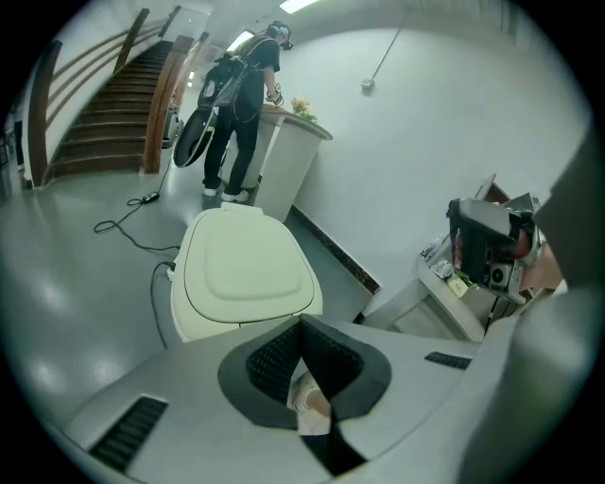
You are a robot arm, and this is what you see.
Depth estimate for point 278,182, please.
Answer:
The distance between the lens and point 278,182 is 37.4 inches.
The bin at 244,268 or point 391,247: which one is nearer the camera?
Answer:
Of the two, the bin at 244,268 and point 391,247, the one nearest the camera is the bin at 244,268.
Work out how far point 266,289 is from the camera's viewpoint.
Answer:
The camera is separated from point 266,289 by 7.4 inches.
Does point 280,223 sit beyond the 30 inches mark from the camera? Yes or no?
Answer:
no
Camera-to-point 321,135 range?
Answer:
Point 321,135 sits 30.6 inches from the camera.
